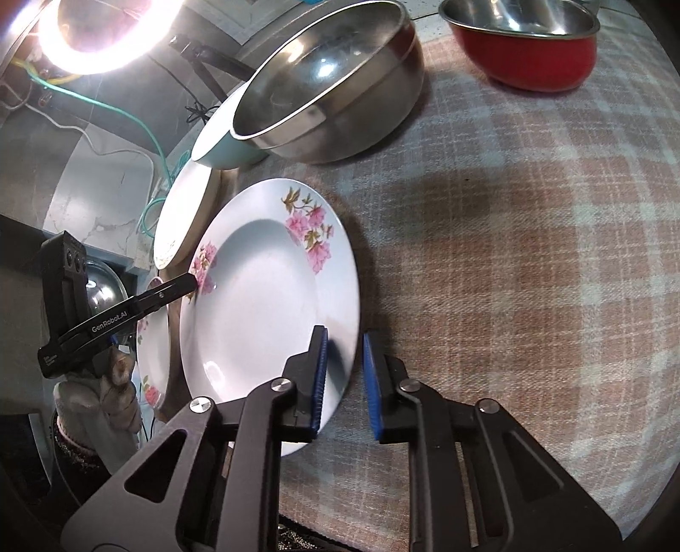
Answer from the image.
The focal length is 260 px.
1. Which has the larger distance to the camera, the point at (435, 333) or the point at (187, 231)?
point at (187, 231)
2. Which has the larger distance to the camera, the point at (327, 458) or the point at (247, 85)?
point at (247, 85)
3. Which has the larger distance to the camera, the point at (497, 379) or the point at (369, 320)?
point at (369, 320)
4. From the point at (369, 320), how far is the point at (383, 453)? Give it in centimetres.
8
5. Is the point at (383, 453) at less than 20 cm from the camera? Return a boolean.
true
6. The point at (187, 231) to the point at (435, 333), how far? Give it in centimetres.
26
